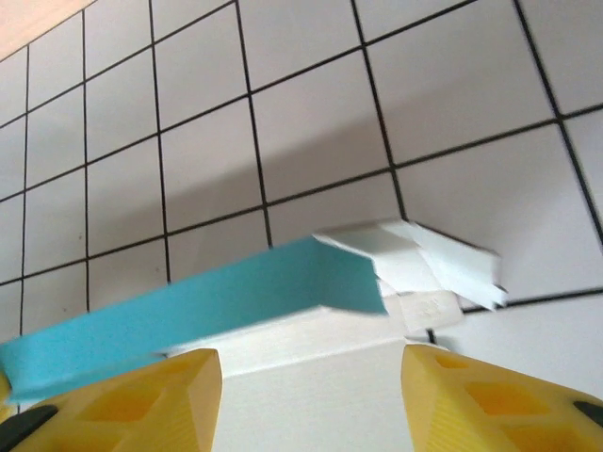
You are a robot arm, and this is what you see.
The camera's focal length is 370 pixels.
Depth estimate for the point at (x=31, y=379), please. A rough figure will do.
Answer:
Close to 0.18 metres.
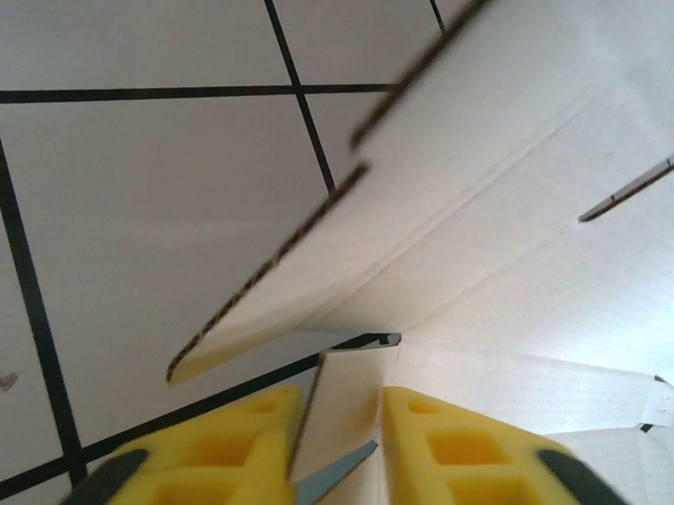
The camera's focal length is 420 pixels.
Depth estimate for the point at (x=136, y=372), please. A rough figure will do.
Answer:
Close to 0.11 metres.
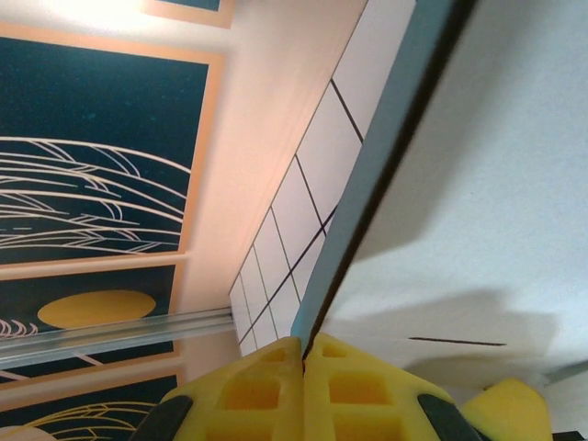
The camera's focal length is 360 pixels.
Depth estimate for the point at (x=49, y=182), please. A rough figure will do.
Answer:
Close to 0.35 metres.
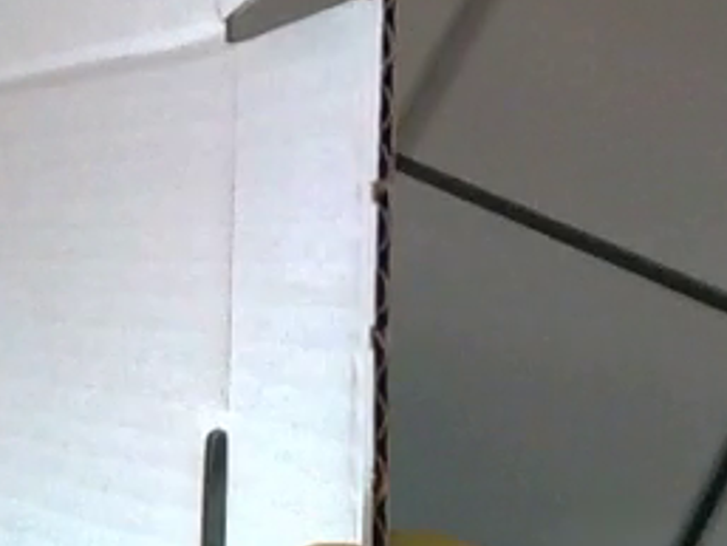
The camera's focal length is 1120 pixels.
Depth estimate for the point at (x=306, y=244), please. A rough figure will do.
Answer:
Close to 0.11 metres.
